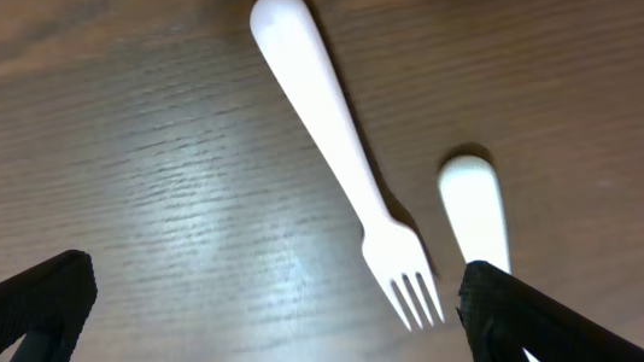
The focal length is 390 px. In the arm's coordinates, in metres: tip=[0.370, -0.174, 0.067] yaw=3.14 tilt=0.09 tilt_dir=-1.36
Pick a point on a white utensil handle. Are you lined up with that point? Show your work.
White utensil handle: pixel (284, 29)
Where the gripper would land: (278, 162)
Gap right in the image ≈ 0.003 m
Gap up in the image ≈ 0.056 m
Image right, in the arm's axes = (cos(yaw), sin(yaw)) = (cos(3.14), sin(3.14)) = (-1.000, 0.002)
Image up, in the arm's axes = (-sin(yaw), cos(yaw)) = (-0.002, -1.000)
Move = gap right * image right + gap up * image up = 0.003 * (-1.000, 0.002) + 0.056 * (-0.002, -1.000) = (-0.003, -0.056) m
Target = tip + move = (0.370, -0.174) + (-0.003, -0.056) = (0.367, -0.230) m
Distance to move = sqrt((-0.003)^2 + (-0.056)^2) = 0.056 m
Lined up (within 0.02 m)? 0.056 >= 0.02, so no
